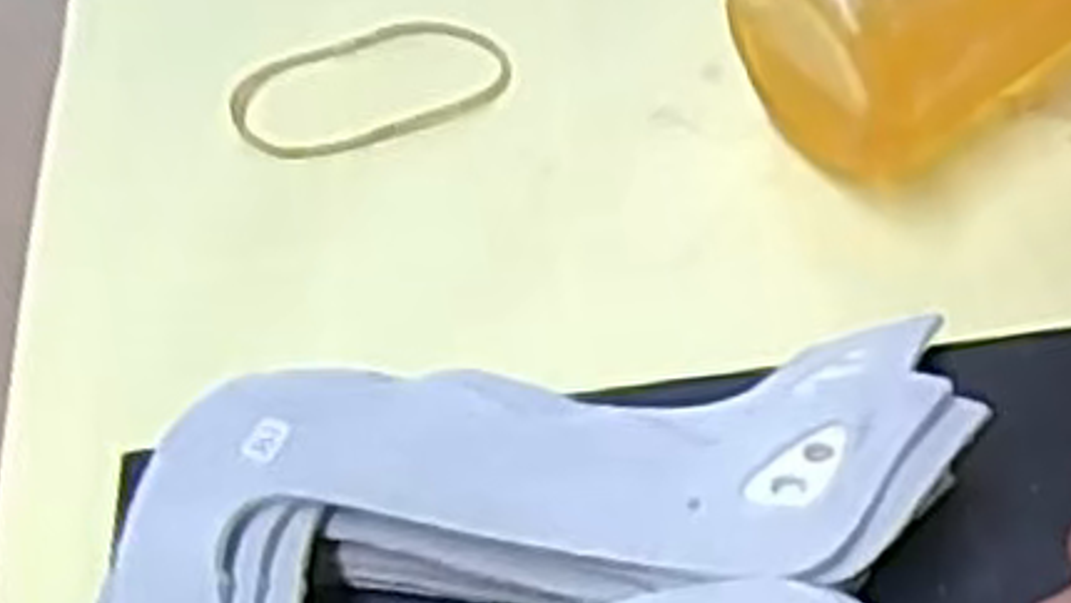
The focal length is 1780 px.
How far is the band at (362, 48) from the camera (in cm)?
38.2
